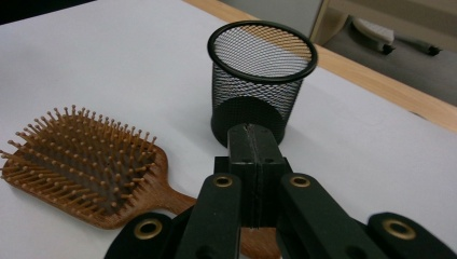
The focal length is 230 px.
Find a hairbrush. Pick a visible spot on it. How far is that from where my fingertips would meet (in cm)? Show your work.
Where the fingertips would meet: at (246, 147), depth ≈ 11.2 cm
Hairbrush: at (86, 164), depth ≈ 19.4 cm
Forward = object depth − fingertip depth = 19.4 − 11.2 = 8.2 cm
Right of the fingertips ≈ -12.6 cm
Down from the fingertips ≈ 2.1 cm
Straight-line distance = √(forward² + right² + down²) = √(8.2² + (-12.6)² + 2.1²) = 15.2 cm
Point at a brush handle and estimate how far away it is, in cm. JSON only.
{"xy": [259, 246], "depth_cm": 17.2}
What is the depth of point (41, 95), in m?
0.269
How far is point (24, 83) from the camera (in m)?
0.278
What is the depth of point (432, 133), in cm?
28.1
